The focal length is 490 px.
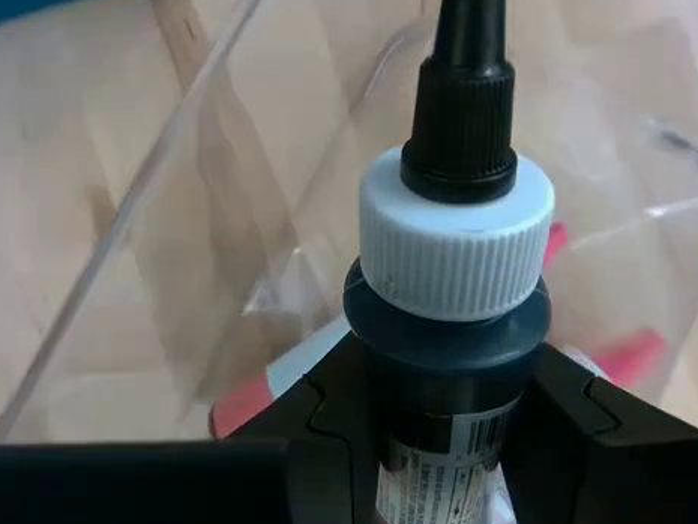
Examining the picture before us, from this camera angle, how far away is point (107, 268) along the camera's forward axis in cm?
17.7

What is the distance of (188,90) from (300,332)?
0.311 ft

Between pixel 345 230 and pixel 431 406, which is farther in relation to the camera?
pixel 345 230

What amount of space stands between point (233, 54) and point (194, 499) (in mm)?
172

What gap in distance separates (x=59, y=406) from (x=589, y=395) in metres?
0.17

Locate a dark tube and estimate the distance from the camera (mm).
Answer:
[448,331], 66 mm

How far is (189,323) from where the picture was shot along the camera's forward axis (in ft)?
0.57

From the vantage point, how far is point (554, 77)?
174 mm

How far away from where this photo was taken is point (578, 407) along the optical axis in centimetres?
6.2

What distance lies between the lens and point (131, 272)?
17.7 centimetres

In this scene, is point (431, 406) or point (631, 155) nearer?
point (431, 406)

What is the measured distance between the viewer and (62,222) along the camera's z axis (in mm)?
179

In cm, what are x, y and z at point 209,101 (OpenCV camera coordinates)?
(-4.9, -5.7, 17.9)

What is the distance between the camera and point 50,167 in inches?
7.09

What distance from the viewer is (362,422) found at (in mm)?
67

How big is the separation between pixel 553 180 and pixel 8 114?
195mm

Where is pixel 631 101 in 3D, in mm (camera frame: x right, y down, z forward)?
(106, -60, 172)
